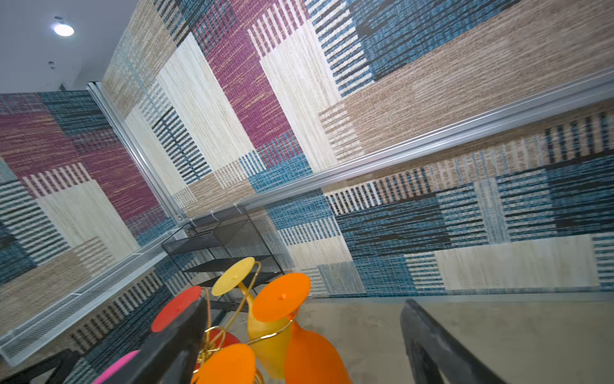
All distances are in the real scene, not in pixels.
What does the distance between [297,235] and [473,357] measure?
63.8 cm

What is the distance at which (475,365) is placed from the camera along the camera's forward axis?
0.199 ft

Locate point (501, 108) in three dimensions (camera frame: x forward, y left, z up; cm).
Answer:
(31.7, -29.1, 11.1)

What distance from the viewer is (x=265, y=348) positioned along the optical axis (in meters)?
0.327

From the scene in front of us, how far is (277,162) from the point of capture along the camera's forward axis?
1.967 feet

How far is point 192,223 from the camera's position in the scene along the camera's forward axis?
32.00 inches

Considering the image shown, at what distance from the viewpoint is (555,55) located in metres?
0.324

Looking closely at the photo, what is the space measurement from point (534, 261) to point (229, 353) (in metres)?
0.598

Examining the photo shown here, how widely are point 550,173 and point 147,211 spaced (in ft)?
3.691

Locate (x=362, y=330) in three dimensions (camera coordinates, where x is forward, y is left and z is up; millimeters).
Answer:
(551, -150, -336)

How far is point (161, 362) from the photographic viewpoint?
0.216ft

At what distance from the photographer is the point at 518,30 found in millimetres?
328

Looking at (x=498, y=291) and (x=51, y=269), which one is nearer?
(x=498, y=291)

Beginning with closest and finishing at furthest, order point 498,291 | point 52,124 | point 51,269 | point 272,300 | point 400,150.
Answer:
point 272,300 → point 400,150 → point 498,291 → point 51,269 → point 52,124

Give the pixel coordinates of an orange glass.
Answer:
(309,352)

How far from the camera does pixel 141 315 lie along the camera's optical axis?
0.727 meters

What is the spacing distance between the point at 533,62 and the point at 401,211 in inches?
12.79

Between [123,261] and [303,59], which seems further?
[123,261]
